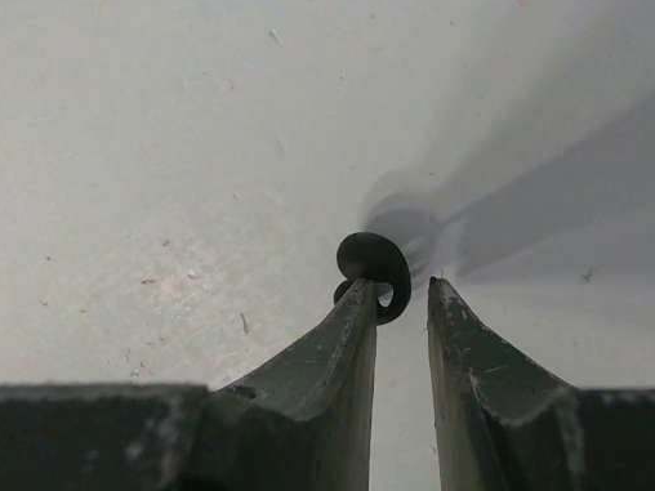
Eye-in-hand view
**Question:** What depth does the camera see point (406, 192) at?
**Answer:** About 15.0cm

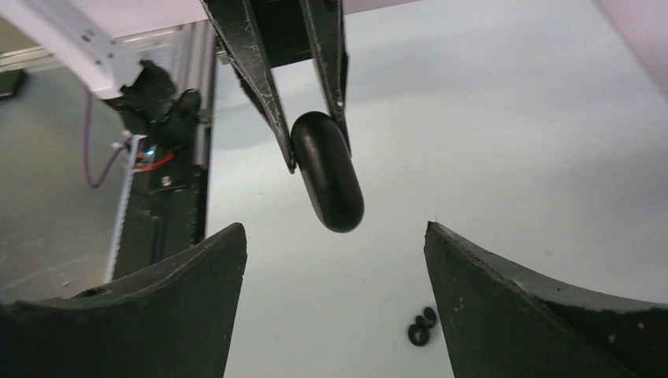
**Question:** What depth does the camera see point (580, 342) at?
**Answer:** About 5.5cm

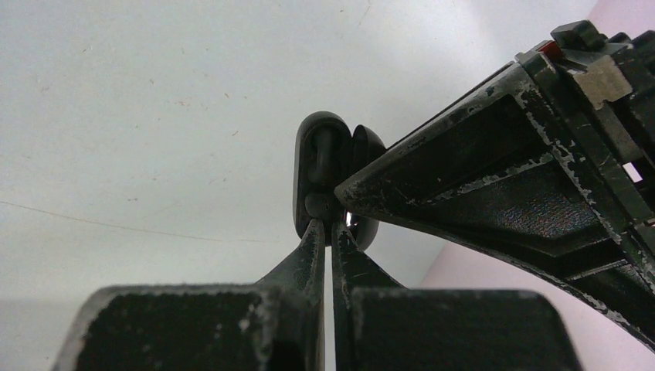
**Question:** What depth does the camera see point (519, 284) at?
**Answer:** About 51.1cm

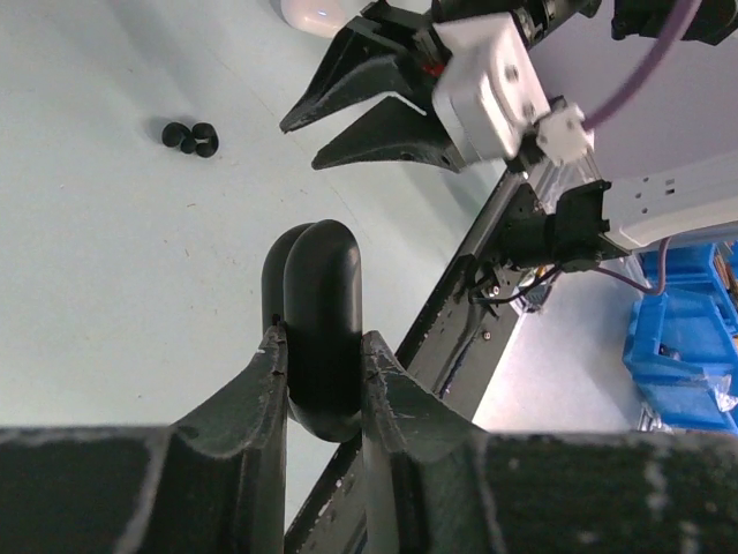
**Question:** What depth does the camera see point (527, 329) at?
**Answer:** About 67.7cm

